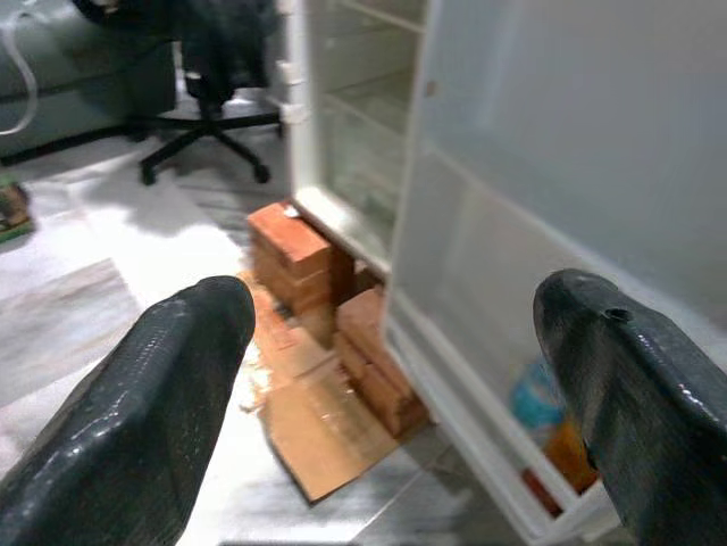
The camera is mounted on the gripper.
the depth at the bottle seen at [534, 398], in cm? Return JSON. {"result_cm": 49.6}
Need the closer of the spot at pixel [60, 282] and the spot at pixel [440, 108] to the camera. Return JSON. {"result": "spot at pixel [440, 108]"}
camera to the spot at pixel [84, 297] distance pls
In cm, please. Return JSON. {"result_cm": 111.5}
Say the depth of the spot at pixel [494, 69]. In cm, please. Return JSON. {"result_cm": 40.6}
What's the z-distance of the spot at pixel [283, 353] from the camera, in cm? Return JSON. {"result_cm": 102.1}
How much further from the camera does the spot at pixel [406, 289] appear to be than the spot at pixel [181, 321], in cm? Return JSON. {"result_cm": 55.3}
